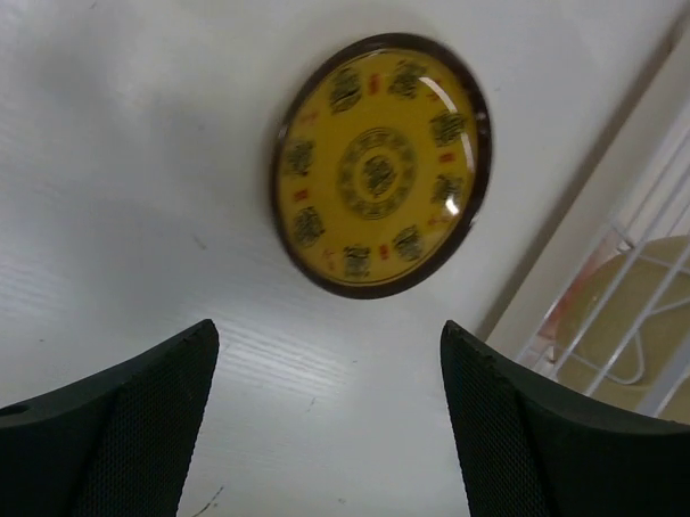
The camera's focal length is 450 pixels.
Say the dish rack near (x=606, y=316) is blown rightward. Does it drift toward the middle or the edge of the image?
The edge.
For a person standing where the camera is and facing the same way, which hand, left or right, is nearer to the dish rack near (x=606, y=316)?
Right.
